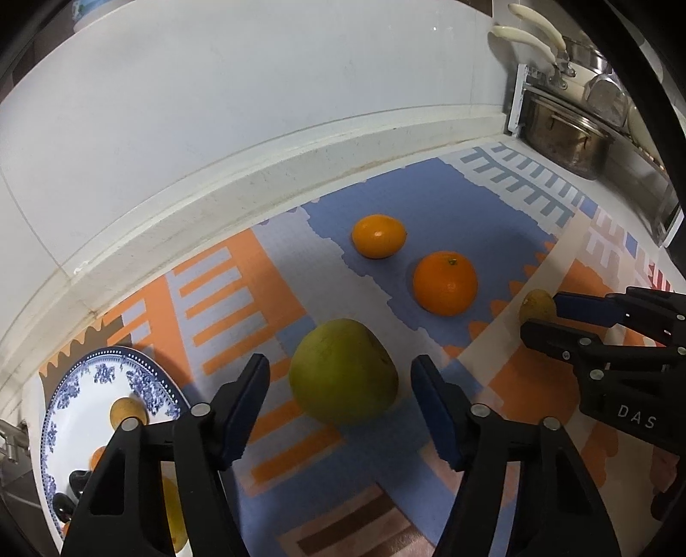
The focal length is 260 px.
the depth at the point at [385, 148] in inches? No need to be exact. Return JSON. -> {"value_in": 11}
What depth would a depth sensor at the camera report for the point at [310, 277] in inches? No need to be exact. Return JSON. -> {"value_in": 7}
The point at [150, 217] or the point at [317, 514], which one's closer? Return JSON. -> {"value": "point at [317, 514]"}
